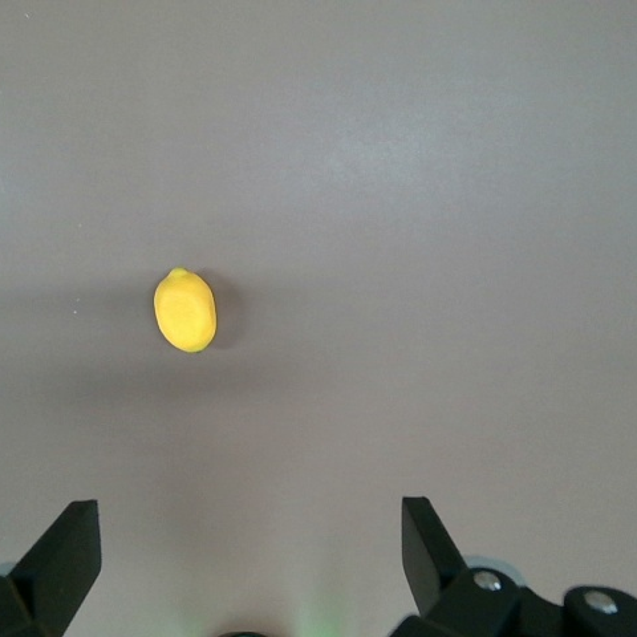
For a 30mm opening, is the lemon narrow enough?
Nope.
